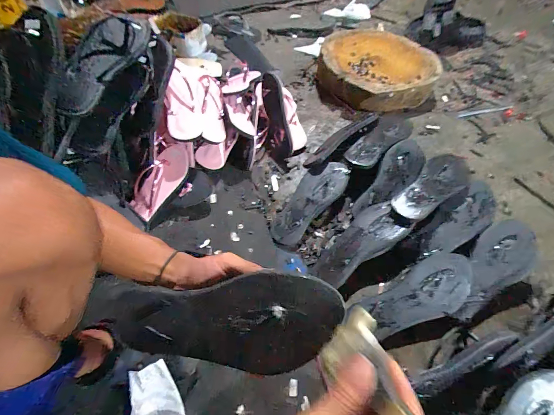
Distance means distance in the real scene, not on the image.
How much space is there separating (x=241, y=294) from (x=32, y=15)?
1.719 ft

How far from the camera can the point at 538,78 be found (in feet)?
2.96

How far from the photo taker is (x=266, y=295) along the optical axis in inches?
10.95

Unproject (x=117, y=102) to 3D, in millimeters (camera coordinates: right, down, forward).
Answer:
(-306, -201, 555)

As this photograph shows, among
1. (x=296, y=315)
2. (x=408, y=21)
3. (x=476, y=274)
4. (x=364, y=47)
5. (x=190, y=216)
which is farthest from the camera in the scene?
(x=408, y=21)

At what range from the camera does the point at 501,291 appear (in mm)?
531

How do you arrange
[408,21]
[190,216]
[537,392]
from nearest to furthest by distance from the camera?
[537,392] < [190,216] < [408,21]

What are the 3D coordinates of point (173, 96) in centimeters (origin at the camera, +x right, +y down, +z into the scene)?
(-23.7, -25.5, 66.4)

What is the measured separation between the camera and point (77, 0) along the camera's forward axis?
1323 mm

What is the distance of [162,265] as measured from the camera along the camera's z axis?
1.097 ft

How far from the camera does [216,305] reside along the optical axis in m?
0.29

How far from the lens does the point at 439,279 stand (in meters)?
0.52

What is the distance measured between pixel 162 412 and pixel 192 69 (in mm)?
752

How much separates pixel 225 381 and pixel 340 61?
0.90m

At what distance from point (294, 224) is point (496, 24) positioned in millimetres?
1176

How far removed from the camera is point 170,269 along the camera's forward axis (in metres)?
0.33

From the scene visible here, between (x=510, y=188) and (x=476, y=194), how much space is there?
0.16 meters

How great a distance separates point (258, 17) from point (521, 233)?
46.60 inches

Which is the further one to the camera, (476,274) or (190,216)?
(190,216)

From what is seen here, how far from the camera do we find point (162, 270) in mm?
332

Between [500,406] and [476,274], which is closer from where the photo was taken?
[500,406]

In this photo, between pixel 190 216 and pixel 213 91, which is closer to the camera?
pixel 190 216

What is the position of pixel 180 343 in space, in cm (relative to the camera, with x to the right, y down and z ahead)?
(-10.0, 14.1, 30.1)
